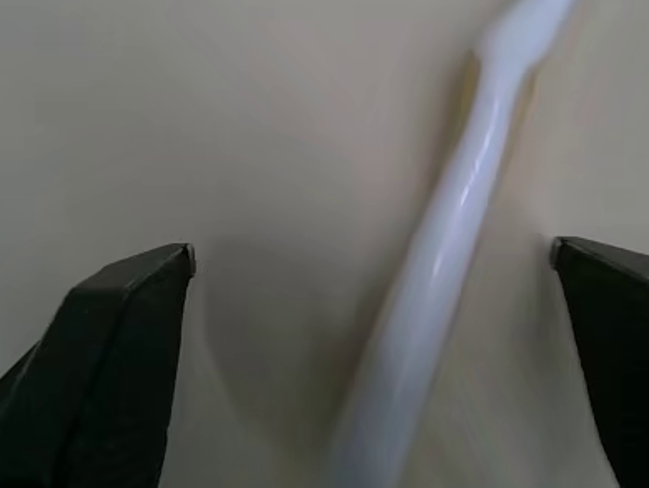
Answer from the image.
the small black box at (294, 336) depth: not visible
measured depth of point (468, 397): 10 cm
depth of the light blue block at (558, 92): not found
